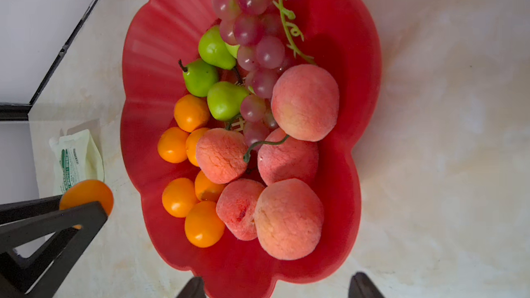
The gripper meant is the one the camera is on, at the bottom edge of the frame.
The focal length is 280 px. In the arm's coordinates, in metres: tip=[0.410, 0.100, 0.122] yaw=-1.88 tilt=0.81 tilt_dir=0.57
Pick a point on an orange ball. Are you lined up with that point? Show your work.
Orange ball: pixel (179, 199)
Spot straight below the gripper: (344, 241)
Offset right in the picture ≈ -0.154 m
Offset up in the picture ≈ -0.002 m
Picture right, in the arm's axes = (cos(yaw), sin(yaw)) = (cos(-1.88), sin(-1.88)) = (-0.304, -0.953)
Picture up, in the arm's axes = (-sin(yaw), cos(yaw)) = (0.953, -0.304)
Move = offset right * picture right + offset up * picture up = -0.154 * (-0.304, -0.953) + (-0.002) * (0.953, -0.304) = (0.045, 0.147) m
Target = tip + move = (0.410, 0.100) + (0.045, 0.147) = (0.455, 0.247) m
Distance to move = sqrt(0.045^2 + 0.147^2) = 0.154 m
Lined up (within 0.02 m)? 0.154 >= 0.02, so no
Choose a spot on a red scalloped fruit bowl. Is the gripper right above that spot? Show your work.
Red scalloped fruit bowl: pixel (240, 273)
Spot straight below the gripper: (344, 241)
Offset right in the picture ≈ -0.081 m
Offset up in the picture ≈ -0.041 m
Picture right, in the arm's axes = (cos(yaw), sin(yaw)) = (cos(-1.88), sin(-1.88)) = (-0.304, -0.953)
Picture up, in the arm's axes = (-sin(yaw), cos(yaw)) = (0.953, -0.304)
Move = offset right * picture right + offset up * picture up = -0.081 * (-0.304, -0.953) + (-0.041) * (0.953, -0.304) = (-0.014, 0.090) m
Target = tip + move = (0.410, 0.100) + (-0.014, 0.090) = (0.396, 0.190) m
Distance to move = sqrt((-0.014)^2 + 0.090^2) = 0.091 m
Lined up (within 0.02 m)? 0.091 >= 0.02, so no
